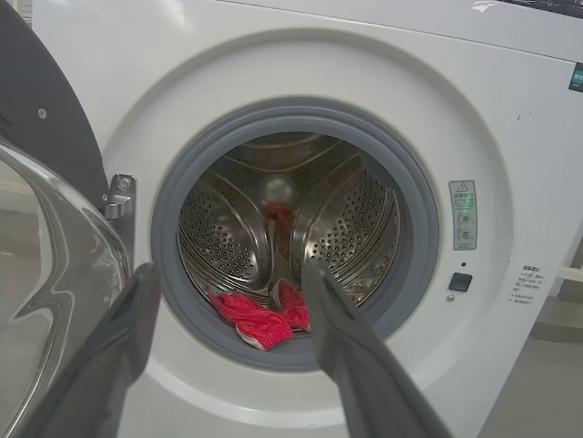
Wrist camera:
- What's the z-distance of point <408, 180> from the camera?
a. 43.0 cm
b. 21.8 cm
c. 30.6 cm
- a
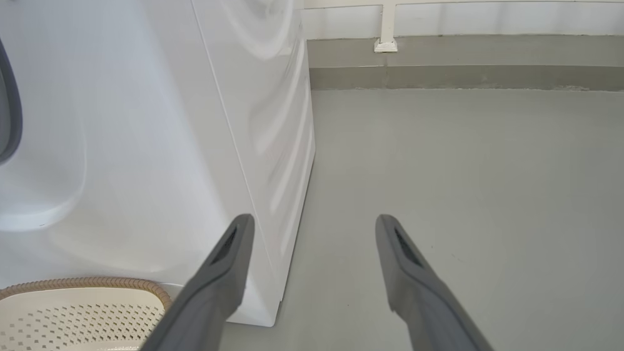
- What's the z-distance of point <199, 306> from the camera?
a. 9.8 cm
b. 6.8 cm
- b
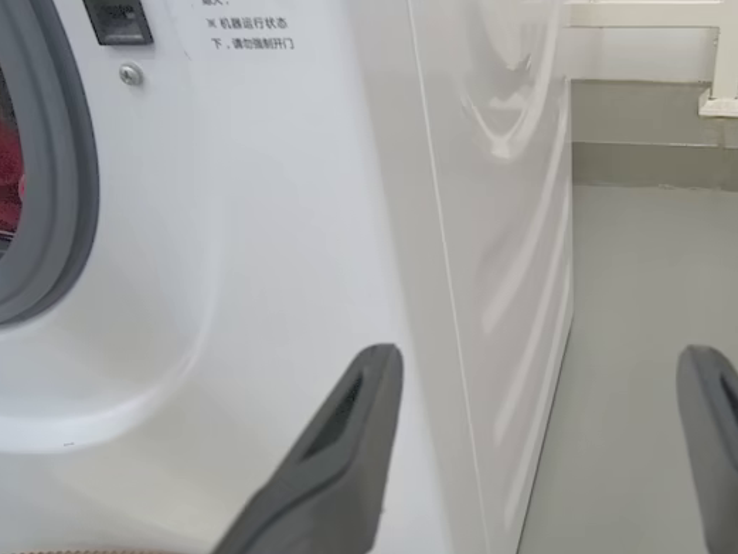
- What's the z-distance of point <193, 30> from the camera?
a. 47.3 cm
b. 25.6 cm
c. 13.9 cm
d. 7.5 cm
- b
